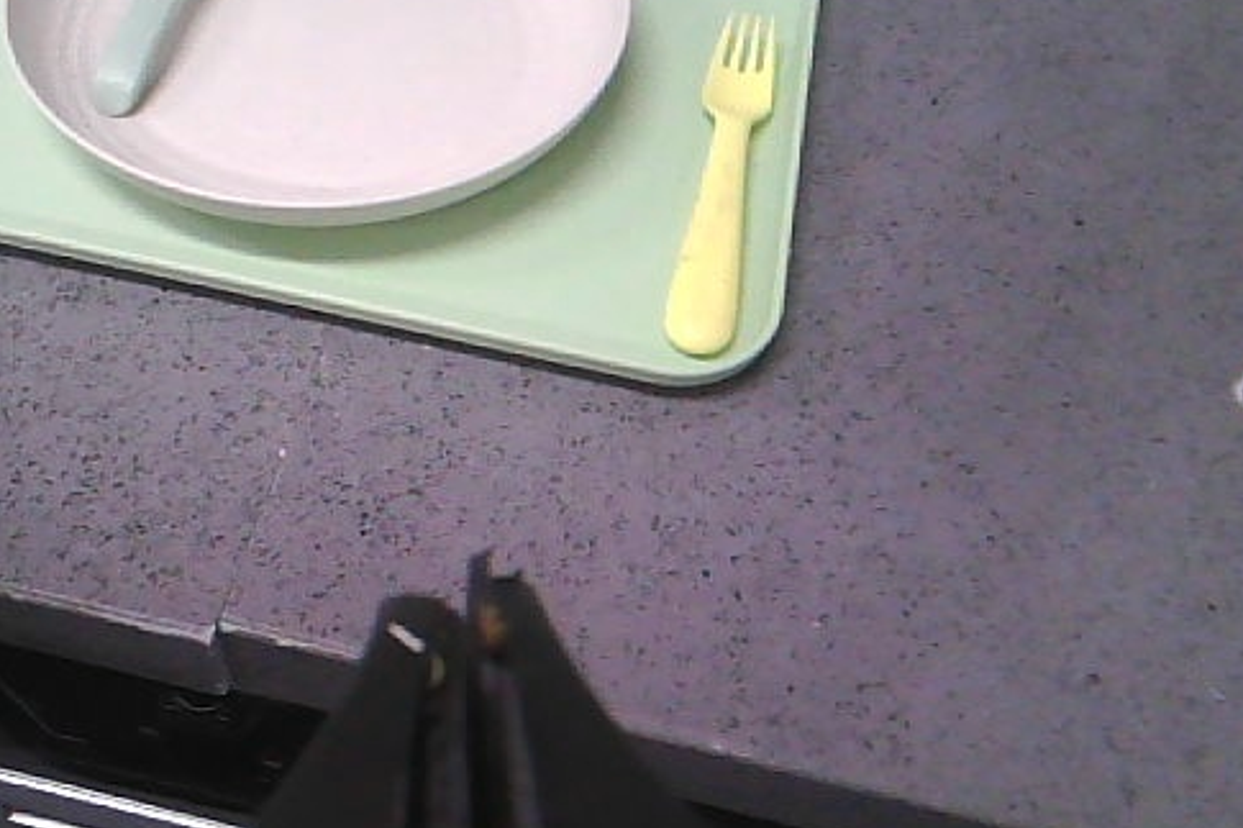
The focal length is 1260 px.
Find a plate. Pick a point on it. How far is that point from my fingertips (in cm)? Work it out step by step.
Where the fingertips would meet: pixel (470, 688), depth ≈ 11.7 cm
Plate: pixel (421, 26), depth ≈ 48.9 cm
Ahead = object depth − fingertip depth = 48.9 − 11.7 = 37.2 cm
Right of the fingertips ≈ -0.9 cm
Down from the fingertips ≈ -15.4 cm
Distance = √(ahead² + right² + down²) = √(37.2² + (-0.9)² + (-15.4)²) = 40.3 cm
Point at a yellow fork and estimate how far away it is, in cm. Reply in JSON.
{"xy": [706, 293], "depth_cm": 40.0}
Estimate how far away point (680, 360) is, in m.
0.39
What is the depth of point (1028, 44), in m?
0.49
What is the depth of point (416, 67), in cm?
47.5
